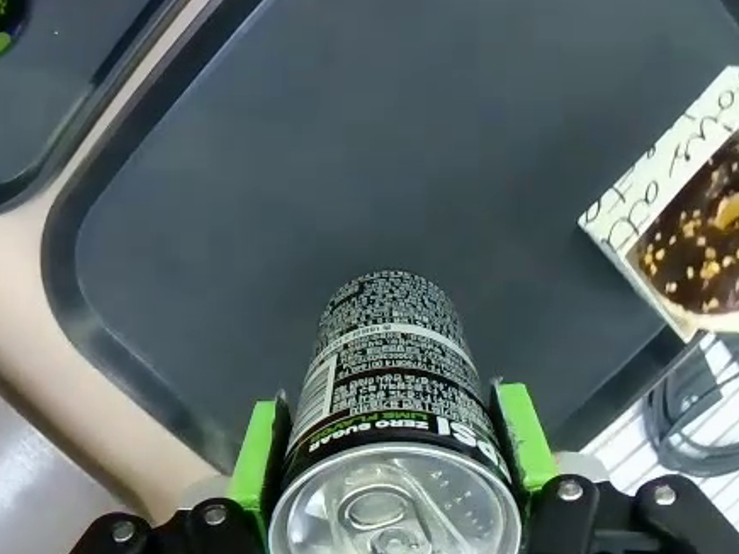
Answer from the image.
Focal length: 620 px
1. how far pixel (666, 531) from pixel (398, 373)
Answer in centimetres. Leave out the unit.
6.6
2. Say the depth of pixel (666, 531). Answer in centimetres. Leave out the unit.
9.4
3. Looking at this photo, would you say pixel (398, 373) is nearer to the camera than the tray at pixel (479, 114)? Answer yes or no.
yes
4. Can you see whether pixel (51, 464) or pixel (281, 133) is farther from the camera?
pixel (51, 464)
5. please estimate depth for pixel (73, 328)
Answer in centimetres. Leave out the unit.
28.0
6. Give me the depth of pixel (656, 237). Answer in centimetres. Leave out the unit.
22.1
7. What's the depth to pixel (687, 337) in centimetres? Leave out the unit.
22.3
